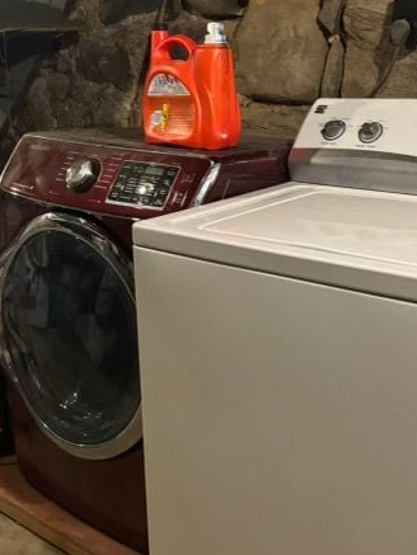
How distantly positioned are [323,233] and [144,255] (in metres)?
0.30

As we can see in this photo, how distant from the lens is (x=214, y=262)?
1.17 meters

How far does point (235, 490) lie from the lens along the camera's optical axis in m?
1.26

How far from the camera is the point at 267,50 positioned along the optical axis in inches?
79.0

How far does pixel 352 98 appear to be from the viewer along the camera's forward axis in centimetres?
181

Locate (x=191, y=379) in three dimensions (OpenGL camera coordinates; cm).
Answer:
(-3, -17, -126)

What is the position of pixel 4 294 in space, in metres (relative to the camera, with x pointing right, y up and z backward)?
(-0.47, -0.04, -1.80)

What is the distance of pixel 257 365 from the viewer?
3.81 ft

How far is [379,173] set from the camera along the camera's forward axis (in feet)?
4.98

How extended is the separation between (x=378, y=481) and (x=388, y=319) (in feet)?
0.80

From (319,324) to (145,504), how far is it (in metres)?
0.76

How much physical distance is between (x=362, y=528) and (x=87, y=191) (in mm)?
837

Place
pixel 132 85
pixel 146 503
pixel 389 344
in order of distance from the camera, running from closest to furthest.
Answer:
pixel 389 344
pixel 146 503
pixel 132 85

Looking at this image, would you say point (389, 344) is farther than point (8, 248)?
No

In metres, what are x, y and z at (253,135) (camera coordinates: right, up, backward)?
(0.11, 0.35, -1.89)

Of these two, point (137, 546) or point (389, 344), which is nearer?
point (389, 344)

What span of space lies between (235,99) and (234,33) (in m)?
0.54

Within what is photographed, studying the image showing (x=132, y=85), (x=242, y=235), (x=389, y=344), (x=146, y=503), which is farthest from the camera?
(x=132, y=85)

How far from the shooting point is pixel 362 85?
1859mm

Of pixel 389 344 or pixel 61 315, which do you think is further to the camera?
pixel 61 315

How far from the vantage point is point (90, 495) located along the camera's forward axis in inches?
69.4

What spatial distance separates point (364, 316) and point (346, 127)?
68 cm

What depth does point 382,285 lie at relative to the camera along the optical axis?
39.3 inches
